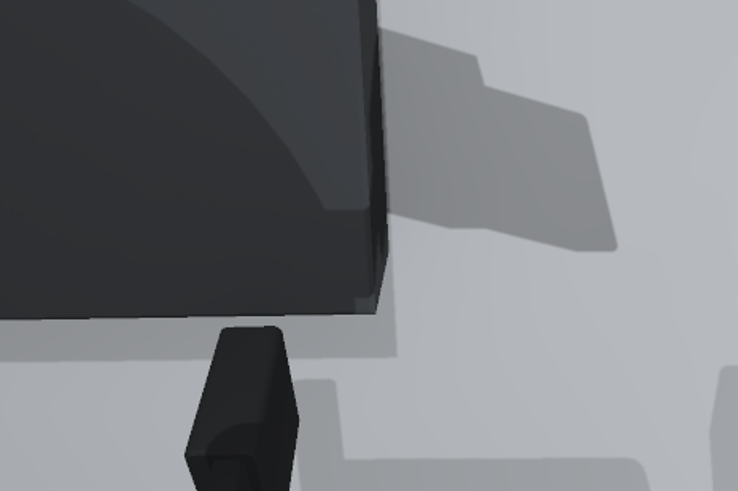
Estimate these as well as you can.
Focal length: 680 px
How far is the spot at pixel [617, 423] from where the fingertips are, in meters?
Answer:
0.054m
Is the box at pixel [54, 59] beyond where the jaws end up after a 0.01m advance along their pointing direction?
Answer:
Yes
Relative to my gripper, is the box on the left or the right?
Answer:
Left
Is the tool tip left of the spot at pixel [699, 482]?
Answer:
Yes
What is the forward (approach-axis) distance from the jaw tips to the spot at pixel [699, 482], in meters?
Answer:
0.015m
